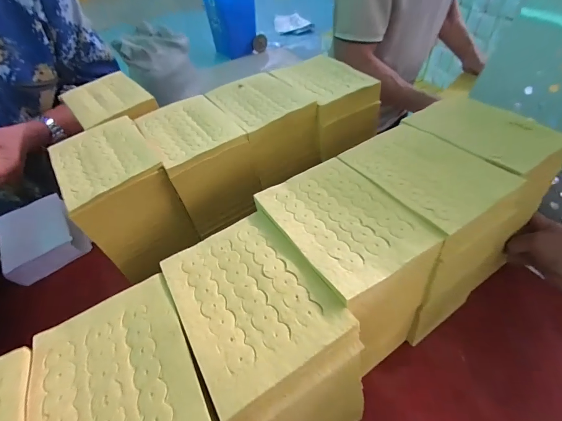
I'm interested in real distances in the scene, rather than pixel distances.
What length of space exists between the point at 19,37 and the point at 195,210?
0.541m

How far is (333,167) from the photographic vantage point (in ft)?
1.182

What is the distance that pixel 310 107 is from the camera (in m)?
0.434

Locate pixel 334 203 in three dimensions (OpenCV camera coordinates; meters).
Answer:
(0.058, -0.007, 0.322)

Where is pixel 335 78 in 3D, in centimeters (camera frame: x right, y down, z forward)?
(9.2, -22.0, 49.6)

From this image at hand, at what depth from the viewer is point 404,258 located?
261 millimetres

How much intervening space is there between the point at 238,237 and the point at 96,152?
252mm

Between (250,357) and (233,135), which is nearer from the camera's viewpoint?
(250,357)

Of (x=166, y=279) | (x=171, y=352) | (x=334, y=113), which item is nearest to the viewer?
(x=171, y=352)

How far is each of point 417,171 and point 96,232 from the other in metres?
0.391

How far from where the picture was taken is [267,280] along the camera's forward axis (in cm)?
26.8

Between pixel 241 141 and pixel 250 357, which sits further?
pixel 241 141

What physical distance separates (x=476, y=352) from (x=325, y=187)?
12.81 inches

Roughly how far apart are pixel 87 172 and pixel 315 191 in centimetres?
29.3

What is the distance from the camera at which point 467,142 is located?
0.360 meters

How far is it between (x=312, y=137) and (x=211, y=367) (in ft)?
1.169

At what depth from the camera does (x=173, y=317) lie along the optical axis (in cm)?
25.4

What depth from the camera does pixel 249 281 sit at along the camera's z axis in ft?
0.890

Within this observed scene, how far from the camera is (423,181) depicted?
0.323 metres

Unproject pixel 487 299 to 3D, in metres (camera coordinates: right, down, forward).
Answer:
(0.315, 0.136, 0.454)

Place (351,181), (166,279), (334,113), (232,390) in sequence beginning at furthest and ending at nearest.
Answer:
(334,113) → (351,181) → (166,279) → (232,390)

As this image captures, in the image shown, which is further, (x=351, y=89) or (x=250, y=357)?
(x=351, y=89)

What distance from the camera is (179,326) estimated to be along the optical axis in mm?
247
